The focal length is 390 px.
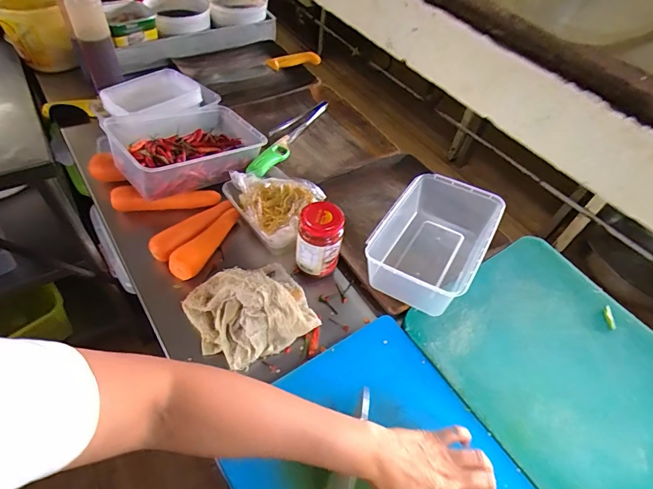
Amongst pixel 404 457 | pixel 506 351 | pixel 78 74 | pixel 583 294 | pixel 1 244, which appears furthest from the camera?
pixel 78 74

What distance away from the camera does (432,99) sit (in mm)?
2173

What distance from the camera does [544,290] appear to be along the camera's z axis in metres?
0.660

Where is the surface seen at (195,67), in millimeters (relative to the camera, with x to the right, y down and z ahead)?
(-346, -465, 1033)

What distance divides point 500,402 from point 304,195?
0.431 m

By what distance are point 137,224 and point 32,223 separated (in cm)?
61.9

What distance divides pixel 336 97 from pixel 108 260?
0.732 meters

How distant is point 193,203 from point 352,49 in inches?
84.47

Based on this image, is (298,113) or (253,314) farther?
(298,113)

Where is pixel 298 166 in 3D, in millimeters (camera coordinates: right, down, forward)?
(-59, -164, 818)

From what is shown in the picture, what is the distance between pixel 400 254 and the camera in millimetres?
684

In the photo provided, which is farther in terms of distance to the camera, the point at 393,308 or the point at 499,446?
the point at 393,308

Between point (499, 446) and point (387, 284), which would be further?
point (387, 284)

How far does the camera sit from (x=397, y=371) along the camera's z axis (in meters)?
0.549

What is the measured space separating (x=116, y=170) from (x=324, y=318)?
0.465 meters

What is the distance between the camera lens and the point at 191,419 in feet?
1.066

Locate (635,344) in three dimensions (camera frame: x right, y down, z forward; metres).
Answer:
(0.479, 0.155, 0.609)

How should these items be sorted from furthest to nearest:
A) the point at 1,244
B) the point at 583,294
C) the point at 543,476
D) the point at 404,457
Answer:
1. the point at 1,244
2. the point at 583,294
3. the point at 543,476
4. the point at 404,457

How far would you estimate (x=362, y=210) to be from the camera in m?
0.758

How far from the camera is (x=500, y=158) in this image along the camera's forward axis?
2.041 metres

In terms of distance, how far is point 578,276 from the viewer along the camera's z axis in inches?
26.66

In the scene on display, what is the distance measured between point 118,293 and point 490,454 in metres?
0.977

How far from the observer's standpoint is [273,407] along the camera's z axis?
1.142 ft
